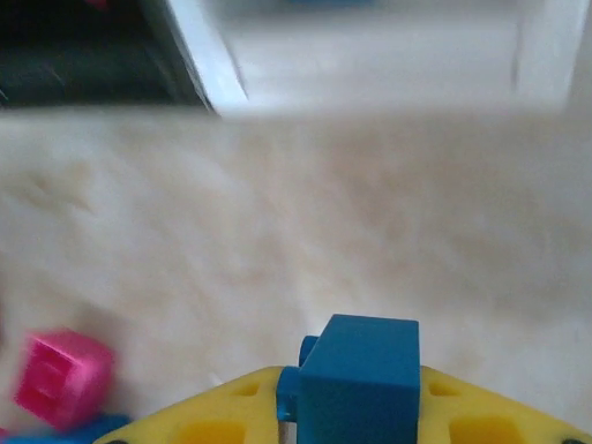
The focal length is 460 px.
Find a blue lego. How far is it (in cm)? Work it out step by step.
Location: (361, 390)
Edges: (297, 404), (419, 404)
Span in the image = 419 − 297 = 122 px
Real span ≈ 1.9 cm
Distance = focal length × real span / span in the image = 460 × 1.9 / 122 = 7.2 cm
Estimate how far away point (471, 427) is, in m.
0.067
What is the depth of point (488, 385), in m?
0.162
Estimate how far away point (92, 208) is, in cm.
22.1
